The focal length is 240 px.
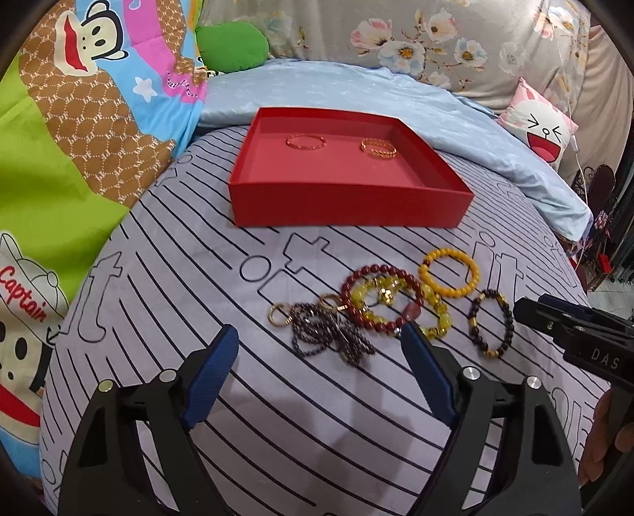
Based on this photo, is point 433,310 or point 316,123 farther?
point 316,123

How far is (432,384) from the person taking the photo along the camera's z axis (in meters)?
0.075

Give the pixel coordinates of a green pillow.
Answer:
(232,46)

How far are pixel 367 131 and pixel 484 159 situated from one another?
0.870ft

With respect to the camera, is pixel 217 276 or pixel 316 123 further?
pixel 316 123

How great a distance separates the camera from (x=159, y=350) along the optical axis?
0.138 m

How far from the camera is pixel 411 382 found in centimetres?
14.4

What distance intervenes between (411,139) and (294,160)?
7.33 inches

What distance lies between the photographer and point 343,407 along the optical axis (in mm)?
132

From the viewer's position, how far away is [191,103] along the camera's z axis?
372 millimetres

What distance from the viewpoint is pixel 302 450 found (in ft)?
0.366

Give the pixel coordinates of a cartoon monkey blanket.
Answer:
(79, 119)

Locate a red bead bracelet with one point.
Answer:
(373, 272)

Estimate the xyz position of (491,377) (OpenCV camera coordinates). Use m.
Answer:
(0.142, 0.097, 0.143)

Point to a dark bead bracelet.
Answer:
[472,322]

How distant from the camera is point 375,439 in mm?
118

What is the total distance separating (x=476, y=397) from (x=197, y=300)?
180 millimetres

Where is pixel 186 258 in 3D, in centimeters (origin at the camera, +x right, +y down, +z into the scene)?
(-11.4, 0.0, 19.2)

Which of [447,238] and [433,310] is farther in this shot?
[447,238]

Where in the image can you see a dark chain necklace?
[329,334]

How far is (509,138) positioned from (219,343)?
1.074 metres

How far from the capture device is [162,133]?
1.030ft

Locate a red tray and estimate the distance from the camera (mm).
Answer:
(349, 206), 213 mm
